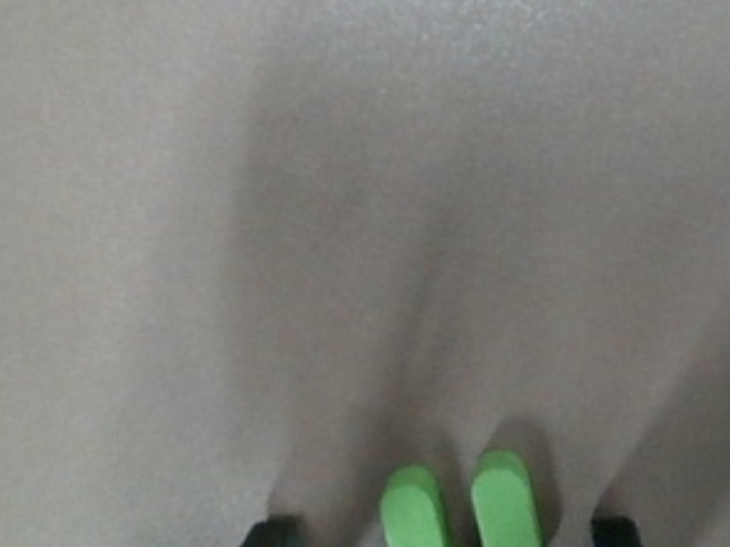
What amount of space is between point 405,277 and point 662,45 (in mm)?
52

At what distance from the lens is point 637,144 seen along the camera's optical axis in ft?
0.452

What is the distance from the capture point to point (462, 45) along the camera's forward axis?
14.0cm

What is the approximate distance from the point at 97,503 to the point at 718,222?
0.361 ft

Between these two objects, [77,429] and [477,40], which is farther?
[77,429]

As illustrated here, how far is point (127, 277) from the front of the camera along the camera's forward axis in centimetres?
15.7

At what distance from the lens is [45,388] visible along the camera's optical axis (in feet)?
0.538

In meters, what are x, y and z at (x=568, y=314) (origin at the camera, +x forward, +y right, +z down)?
(0.145, 0.031, 0.006)

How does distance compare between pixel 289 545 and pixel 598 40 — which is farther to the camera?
pixel 289 545

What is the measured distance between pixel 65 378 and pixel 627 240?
92 millimetres

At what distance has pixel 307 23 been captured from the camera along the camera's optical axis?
143 mm

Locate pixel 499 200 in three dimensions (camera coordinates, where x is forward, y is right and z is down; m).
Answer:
(0.143, 0.021, -0.011)

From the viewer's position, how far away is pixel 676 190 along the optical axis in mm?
138

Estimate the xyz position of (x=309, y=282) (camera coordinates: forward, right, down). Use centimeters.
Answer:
(15.2, -0.8, 0.1)

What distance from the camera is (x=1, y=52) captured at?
15.4cm

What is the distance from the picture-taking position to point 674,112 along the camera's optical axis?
13.6 centimetres

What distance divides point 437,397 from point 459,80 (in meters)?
0.050

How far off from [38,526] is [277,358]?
0.051 metres

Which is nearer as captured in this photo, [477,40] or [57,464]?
[477,40]

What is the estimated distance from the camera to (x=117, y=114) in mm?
152

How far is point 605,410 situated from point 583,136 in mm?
43
